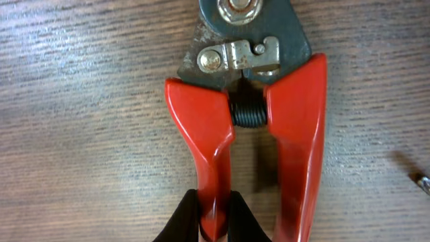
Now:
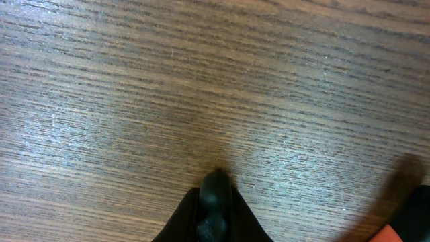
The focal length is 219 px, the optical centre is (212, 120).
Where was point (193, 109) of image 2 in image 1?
out of view
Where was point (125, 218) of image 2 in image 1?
out of view
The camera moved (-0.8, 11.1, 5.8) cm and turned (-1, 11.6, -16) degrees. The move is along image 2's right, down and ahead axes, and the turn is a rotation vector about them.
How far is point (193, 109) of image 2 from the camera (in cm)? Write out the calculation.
Same point in image 1: out of view, so can't triangulate
Depth ≈ 7.8 cm
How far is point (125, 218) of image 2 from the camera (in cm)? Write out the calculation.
Same point in image 1: out of view, so can't triangulate
Depth ≈ 10.0 cm
